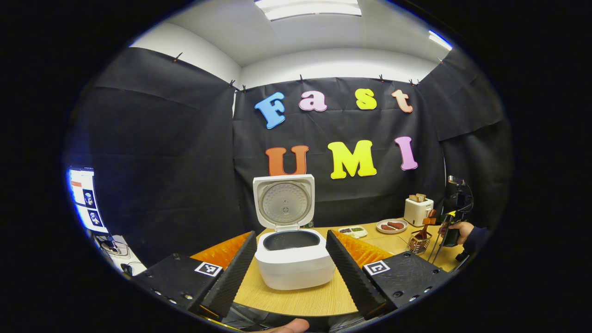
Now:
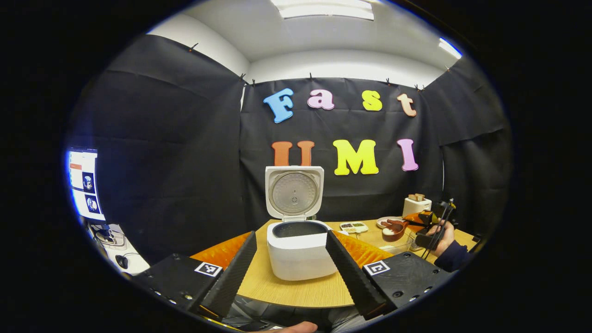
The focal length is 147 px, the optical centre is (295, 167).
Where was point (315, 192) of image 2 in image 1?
[307, 201]
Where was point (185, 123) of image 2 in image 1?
[176, 136]
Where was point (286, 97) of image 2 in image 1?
[277, 101]
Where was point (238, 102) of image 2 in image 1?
[230, 110]
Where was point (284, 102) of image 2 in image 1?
[275, 107]
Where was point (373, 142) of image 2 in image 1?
[369, 142]
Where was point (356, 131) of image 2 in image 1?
[351, 132]
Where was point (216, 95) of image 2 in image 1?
[206, 105]
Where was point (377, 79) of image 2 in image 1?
[369, 76]
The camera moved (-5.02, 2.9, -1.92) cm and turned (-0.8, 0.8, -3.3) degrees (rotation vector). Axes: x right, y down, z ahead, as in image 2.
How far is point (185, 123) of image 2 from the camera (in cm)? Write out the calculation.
Same point in image 1: (176, 136)
Lens distortion: too large to triangulate
Estimated depth ≈ 61.9 cm
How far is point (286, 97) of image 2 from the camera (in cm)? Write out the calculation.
Same point in image 1: (277, 101)
Lens distortion: too large to triangulate
Estimated depth ≈ 111.2 cm
